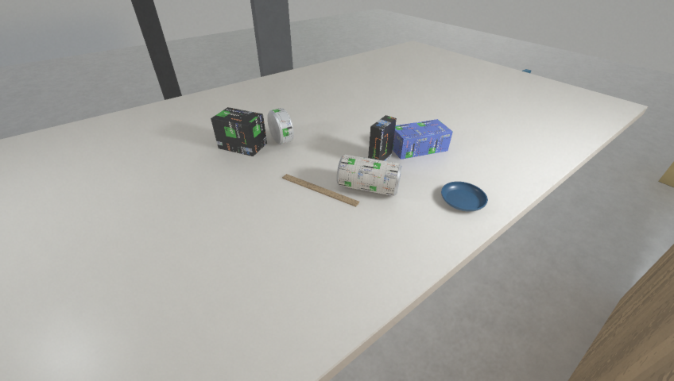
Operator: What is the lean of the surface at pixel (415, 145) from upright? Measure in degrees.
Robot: Around 0 deg
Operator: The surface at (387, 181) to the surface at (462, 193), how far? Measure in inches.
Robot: Around 6.7 inches
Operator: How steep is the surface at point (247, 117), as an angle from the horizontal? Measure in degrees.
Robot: Around 0 deg
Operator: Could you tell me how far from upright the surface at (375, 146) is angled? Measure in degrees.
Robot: Around 1 deg
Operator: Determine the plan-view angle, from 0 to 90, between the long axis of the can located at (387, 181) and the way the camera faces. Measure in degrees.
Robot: Around 74 deg
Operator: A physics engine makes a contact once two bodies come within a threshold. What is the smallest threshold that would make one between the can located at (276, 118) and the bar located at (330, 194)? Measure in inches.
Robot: Around 4.3 inches
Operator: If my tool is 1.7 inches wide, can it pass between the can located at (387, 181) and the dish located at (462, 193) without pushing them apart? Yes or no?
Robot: Yes
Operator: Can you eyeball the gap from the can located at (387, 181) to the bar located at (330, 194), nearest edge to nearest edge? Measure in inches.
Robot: Around 0.6 inches
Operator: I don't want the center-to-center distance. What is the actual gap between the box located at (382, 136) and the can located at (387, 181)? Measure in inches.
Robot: Around 1.7 inches
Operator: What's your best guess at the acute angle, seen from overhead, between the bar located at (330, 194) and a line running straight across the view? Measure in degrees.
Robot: Around 30 deg
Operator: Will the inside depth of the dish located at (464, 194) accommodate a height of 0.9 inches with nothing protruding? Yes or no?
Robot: No
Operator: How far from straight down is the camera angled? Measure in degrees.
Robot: Around 51 deg
